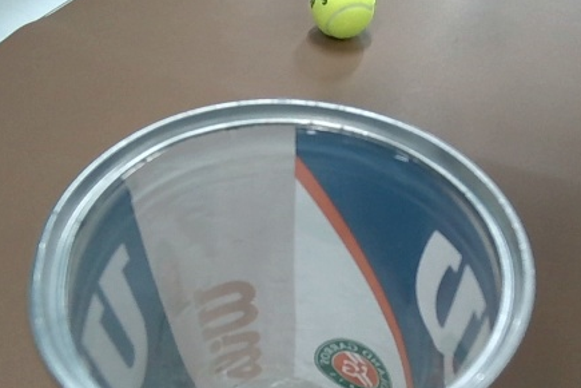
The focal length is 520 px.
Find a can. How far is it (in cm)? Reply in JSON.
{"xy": [285, 288], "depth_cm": 14.3}
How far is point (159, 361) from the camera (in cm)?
12.6
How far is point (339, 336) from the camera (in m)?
0.152
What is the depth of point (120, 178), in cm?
10.2
